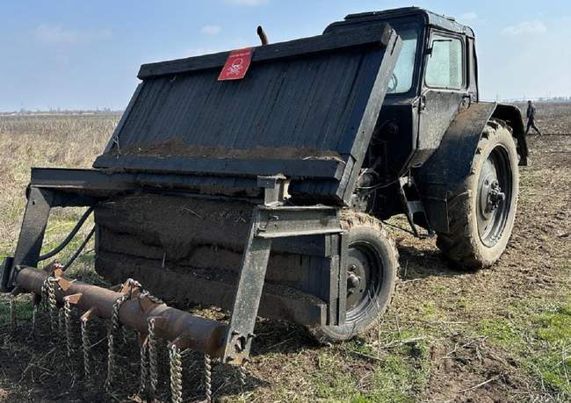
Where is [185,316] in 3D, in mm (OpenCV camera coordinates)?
(-539, 622, 3053)

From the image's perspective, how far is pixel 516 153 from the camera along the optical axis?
6.79 meters

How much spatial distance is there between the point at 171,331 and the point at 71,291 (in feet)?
3.60

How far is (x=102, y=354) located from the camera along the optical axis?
4.02m

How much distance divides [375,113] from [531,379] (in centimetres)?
197

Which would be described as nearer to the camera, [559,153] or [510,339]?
[510,339]

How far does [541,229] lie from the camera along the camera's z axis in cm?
726

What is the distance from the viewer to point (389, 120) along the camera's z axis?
16.2 ft

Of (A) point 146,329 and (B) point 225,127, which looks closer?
(A) point 146,329

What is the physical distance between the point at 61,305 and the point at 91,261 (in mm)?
2679

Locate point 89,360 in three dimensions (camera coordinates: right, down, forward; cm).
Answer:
(-130, 106, 375)

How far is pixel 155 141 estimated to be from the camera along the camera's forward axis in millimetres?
4973

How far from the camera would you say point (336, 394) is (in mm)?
3408

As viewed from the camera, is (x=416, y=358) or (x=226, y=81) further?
(x=226, y=81)

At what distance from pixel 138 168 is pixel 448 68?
10.4 feet

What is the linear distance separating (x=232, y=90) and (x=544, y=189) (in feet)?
24.3

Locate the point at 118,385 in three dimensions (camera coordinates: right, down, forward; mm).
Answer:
(-1042, 1143, 3516)

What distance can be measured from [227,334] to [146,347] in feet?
2.27

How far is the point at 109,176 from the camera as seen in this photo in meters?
4.77

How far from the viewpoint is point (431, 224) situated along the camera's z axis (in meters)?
5.40

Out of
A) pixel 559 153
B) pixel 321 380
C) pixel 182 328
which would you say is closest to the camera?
pixel 182 328

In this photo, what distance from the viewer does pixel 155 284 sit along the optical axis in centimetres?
446

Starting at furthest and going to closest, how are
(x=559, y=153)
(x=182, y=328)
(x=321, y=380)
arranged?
1. (x=559, y=153)
2. (x=321, y=380)
3. (x=182, y=328)
